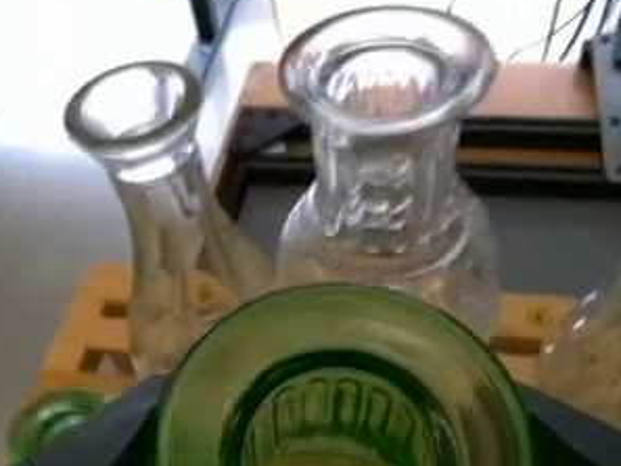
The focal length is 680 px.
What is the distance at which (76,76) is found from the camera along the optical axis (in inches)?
88.02

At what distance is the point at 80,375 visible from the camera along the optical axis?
264 millimetres

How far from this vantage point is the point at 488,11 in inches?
87.15

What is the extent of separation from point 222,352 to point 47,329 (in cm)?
160.2

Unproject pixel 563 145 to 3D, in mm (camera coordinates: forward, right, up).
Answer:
(552, 197, 68)

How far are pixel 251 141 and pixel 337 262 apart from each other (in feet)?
1.328

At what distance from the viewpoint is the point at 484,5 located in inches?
88.19

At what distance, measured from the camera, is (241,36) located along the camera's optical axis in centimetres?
226.2

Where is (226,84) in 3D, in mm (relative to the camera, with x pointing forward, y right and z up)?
(2102, -260, 452)

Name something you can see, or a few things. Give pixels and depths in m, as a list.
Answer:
- green vase (341,456): 0.093 m

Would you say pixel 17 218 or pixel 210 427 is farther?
pixel 17 218

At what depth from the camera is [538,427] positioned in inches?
3.42

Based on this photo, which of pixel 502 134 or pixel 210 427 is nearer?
pixel 210 427

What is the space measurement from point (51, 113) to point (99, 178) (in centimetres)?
38.4

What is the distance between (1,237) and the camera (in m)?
1.774

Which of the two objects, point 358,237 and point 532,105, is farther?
point 532,105

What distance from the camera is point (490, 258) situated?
0.207m

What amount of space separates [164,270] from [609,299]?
12.4cm
